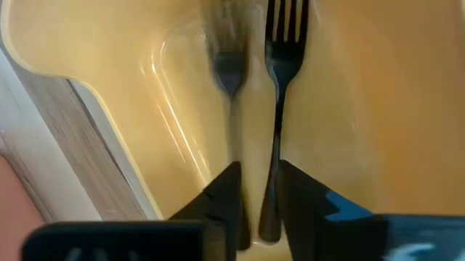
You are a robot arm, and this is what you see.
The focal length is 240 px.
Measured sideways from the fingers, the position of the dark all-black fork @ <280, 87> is 1.6 cm to the right.
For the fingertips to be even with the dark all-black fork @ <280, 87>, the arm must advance 5.1 cm.
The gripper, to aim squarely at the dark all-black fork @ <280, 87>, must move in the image up.
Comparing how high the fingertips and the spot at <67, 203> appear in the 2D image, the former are higher.
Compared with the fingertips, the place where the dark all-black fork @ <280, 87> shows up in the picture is higher.
